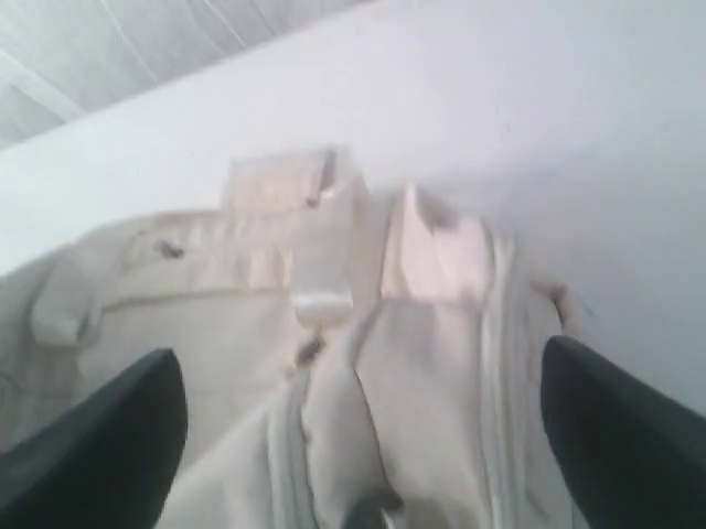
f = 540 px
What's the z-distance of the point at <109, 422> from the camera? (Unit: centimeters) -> The point at <109, 422> sits about 8.9 cm away.
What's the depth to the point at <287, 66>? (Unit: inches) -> Approximately 24.5 in.
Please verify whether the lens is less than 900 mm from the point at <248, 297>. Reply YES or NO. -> YES.
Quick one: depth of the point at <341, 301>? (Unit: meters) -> I'd estimate 0.313 m.
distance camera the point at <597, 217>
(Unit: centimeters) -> 37.5 cm from the camera.
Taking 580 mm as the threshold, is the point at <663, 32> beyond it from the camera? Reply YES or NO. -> NO.
